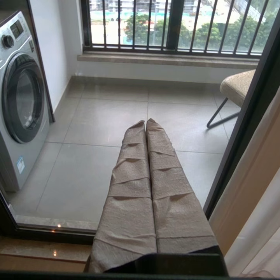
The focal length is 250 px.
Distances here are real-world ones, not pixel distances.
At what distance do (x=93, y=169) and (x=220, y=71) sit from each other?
1.307 metres

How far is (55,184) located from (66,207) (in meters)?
0.167

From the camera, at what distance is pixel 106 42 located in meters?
2.083

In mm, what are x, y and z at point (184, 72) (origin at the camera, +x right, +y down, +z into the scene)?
(366, -548, 2091)

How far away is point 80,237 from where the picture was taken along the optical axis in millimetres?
1148

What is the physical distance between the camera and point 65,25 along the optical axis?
187.4 centimetres

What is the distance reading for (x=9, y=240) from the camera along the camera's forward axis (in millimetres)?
1144

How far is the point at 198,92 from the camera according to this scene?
83.20 inches

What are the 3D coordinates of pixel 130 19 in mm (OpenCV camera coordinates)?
(-76, -934, 1954)

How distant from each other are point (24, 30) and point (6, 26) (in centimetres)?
15.1

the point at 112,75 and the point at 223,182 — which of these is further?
the point at 112,75

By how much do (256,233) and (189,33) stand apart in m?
1.689

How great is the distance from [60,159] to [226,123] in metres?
1.196

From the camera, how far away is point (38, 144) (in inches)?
59.66

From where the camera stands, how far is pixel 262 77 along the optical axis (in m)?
0.622

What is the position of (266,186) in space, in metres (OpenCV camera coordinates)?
(0.293, 0.110, 0.599)

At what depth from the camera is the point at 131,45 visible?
2.093 meters

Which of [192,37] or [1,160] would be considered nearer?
[1,160]

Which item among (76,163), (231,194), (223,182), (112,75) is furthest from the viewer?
(112,75)

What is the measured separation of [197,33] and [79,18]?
0.924 m

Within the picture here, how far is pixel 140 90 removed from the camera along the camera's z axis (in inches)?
82.82

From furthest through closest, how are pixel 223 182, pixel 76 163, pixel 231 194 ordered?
pixel 76 163, pixel 223 182, pixel 231 194
